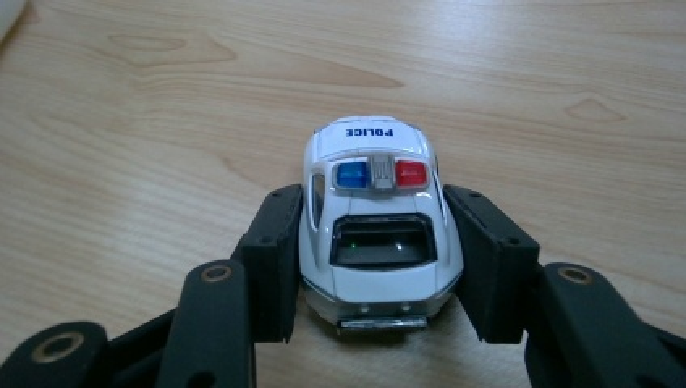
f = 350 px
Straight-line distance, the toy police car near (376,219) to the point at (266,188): 0.057 m.
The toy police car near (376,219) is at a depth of 0.075 m.
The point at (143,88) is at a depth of 0.142 m.
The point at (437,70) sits 0.144 m from the camera.
